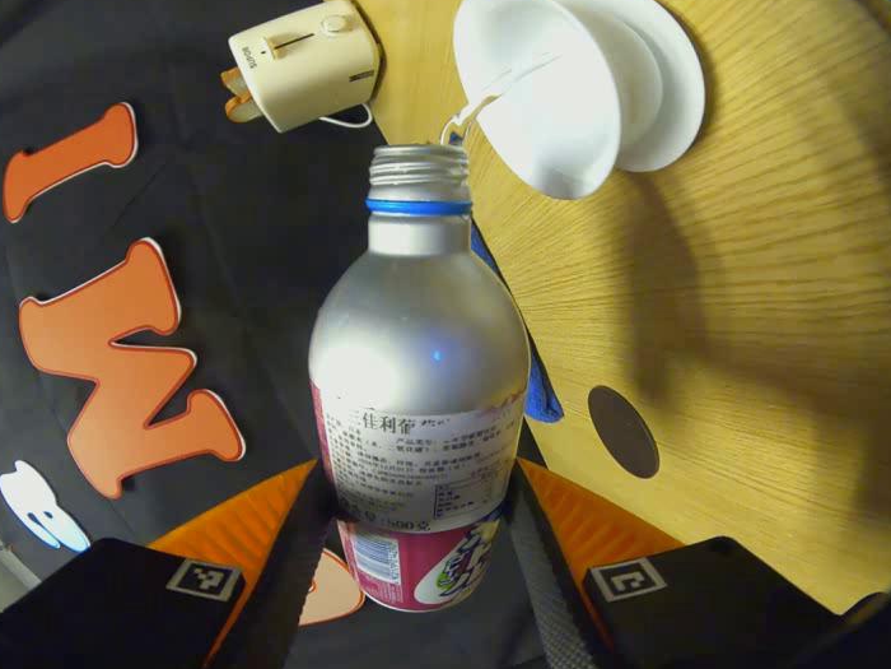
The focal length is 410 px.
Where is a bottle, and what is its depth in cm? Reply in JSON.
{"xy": [418, 349], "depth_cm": 8.9}
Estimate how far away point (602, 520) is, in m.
0.091
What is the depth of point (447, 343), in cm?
9.0
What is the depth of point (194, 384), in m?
0.498
